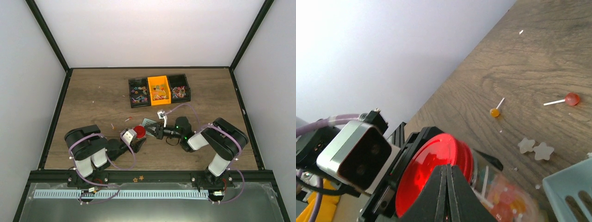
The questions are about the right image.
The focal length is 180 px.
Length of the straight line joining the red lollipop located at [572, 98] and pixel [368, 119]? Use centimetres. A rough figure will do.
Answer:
22cm
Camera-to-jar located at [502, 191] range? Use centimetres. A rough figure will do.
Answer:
12cm
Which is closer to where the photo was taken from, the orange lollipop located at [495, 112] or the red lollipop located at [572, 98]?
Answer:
The red lollipop
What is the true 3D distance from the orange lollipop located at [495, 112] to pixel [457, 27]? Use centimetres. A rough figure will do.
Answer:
44cm
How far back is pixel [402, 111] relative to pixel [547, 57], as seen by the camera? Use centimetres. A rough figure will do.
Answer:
38cm
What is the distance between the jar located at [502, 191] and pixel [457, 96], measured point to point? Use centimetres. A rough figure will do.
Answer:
36cm
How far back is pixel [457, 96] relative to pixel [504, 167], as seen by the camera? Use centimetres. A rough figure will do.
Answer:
24cm
